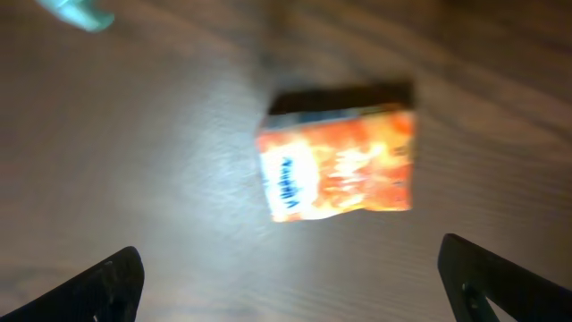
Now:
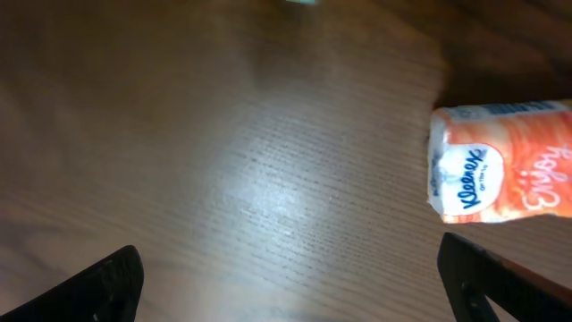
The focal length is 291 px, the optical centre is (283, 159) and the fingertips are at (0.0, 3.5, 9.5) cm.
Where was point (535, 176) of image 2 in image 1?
[341, 177]
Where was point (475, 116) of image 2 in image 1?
[282, 125]
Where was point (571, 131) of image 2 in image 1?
[358, 137]
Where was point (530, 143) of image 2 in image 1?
[330, 148]
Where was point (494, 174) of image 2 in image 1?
[308, 177]
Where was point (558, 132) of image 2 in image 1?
[350, 138]
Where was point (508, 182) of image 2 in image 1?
[321, 183]
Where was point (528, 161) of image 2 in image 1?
[332, 164]
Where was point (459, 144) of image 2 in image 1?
[270, 151]
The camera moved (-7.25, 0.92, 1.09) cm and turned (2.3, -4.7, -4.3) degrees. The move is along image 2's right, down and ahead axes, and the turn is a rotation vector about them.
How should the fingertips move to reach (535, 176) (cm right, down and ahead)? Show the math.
Match in image 1: (341, 177)
Lens distortion: small
Without the rotation = (341, 177) rotated by (-2.3, 4.7, 4.3) degrees = (365, 195)
Parallax in x = 365 - 535 = -170 px
Pixels from centre = 365 - 283 = 82 px
Depth = (focal length * move right - pixels from centre * move ahead) / parallax = (291 * (-7.25) - 82 * 1.09) / (-170) = (-2109.75 - 89.38) / (-170) = -2199.13 / (-170) = 12.9 cm
Right of the camera = (x - centre x) * depth / focal length = (535 - 283) * 12.9 / 291 = 11.2 cm
Down from the camera = (y - centre y) * depth / focal length = (176 - 159) * 12.9 / 291 = 0.8 cm
Offset = (right, down, depth) - fingertips = (11.2, 0.8, 12.9) - (0.0, 3.5, 9.5) = (11.2, -2.7, 3.4) cm
Between the fingers? no
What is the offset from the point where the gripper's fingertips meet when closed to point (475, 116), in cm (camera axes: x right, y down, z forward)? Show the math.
Match in image 1: (282, 125)
Lens distortion: small
Without the rotation = (282, 125) rotated by (-2.3, 4.7, 4.3) degrees = (308, 138)
Parallax in x = 308 - 475 = -167 px
Pixels from centre = 308 - 283 = 25 px
Depth = (focal length * move right - pixels from centre * move ahead) / parallax = (291 * (-7.25) - 25 * 1.09) / (-167) = (-2109.75 - 27.25) / (-167) = -2137 / (-167) = 12.8 cm
Right of the camera ≈ 8.6 cm
Down from the camera ≈ -1.9 cm
Offset = (right, down, depth) - fingertips = (8.6, -1.9, 12.8) - (0.0, 3.5, 9.5) = (8.6, -5.4, 3.3) cm
Between the fingers? no
